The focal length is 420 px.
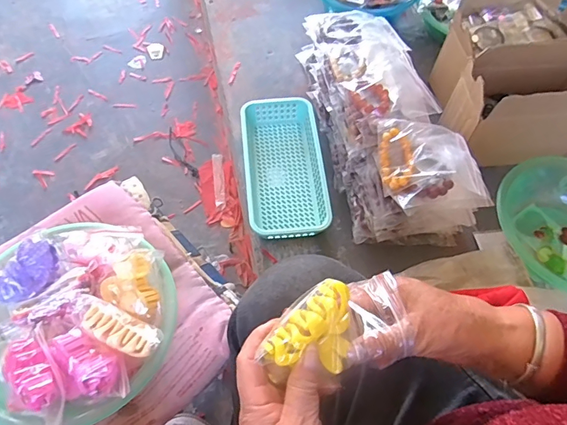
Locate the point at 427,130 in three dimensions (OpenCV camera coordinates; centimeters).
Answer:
(21.8, -12.3, 64.0)

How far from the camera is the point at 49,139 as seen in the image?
39.48 inches

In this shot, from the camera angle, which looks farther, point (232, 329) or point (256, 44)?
point (256, 44)

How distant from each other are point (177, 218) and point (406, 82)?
0.53 metres

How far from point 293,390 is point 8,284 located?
1.210ft

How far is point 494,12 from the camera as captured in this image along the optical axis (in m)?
0.71

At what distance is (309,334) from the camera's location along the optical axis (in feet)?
1.06

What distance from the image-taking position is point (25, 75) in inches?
43.22

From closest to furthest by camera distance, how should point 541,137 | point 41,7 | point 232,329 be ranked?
point 232,329 → point 541,137 → point 41,7

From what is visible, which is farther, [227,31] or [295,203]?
[227,31]

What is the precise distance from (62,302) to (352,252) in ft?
1.37

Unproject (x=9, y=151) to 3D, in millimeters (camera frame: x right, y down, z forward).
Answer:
(-634, -140, 980)

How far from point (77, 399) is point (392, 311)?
13.28 inches

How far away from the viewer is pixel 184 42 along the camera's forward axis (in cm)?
117.0

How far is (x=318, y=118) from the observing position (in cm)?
78.2

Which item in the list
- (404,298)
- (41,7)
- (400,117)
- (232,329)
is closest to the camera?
(404,298)

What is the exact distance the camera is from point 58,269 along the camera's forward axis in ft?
1.66

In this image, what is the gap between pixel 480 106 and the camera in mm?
630

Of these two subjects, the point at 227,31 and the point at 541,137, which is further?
the point at 227,31

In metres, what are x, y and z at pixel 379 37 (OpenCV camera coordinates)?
(0.169, -0.309, 0.749)

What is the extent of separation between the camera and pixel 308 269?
1.414 ft

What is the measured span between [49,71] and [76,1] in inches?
11.32

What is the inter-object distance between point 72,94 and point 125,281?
2.540 feet
